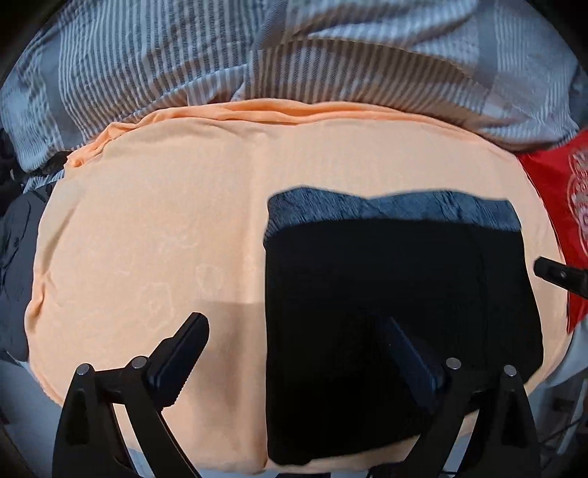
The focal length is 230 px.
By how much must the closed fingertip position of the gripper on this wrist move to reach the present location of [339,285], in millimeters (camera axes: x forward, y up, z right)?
(6, 13, 28)

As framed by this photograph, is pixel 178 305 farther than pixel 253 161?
No

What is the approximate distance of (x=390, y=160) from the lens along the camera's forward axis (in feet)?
0.890

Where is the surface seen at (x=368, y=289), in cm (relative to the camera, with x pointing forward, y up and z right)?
(13.5, -2.5, 4.6)

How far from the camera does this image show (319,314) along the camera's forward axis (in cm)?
13.2

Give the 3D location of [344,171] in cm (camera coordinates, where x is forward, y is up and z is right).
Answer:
(26.9, 9.9, 6.2)

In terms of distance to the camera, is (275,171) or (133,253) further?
(275,171)

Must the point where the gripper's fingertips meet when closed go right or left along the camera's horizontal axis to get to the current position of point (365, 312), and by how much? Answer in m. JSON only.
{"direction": "right", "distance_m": 0.044}

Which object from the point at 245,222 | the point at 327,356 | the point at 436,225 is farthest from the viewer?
the point at 245,222

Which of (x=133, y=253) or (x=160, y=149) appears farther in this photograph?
(x=160, y=149)

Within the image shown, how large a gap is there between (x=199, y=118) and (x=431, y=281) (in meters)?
0.345

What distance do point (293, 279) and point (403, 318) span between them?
7.6cm

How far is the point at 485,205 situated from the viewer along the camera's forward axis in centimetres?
15.8

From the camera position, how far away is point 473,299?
13.3cm

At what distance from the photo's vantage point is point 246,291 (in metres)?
0.224

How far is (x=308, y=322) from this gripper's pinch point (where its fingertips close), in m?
0.012

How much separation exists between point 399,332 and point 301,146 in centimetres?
26.9

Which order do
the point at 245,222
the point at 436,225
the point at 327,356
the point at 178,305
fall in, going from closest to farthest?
the point at 327,356 → the point at 436,225 → the point at 178,305 → the point at 245,222

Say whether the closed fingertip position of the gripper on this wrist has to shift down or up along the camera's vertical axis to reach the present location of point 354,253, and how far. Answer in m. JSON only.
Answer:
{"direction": "up", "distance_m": 0.033}

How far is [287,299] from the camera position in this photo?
0.451ft

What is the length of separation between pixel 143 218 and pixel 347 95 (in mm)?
331

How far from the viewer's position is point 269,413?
0.396ft

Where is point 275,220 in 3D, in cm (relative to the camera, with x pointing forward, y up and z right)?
(16.3, 2.1, -1.4)

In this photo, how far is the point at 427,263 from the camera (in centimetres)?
14.1

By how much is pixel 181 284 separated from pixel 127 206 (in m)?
0.140

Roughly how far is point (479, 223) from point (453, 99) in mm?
251

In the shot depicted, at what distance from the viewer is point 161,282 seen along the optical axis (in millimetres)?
208
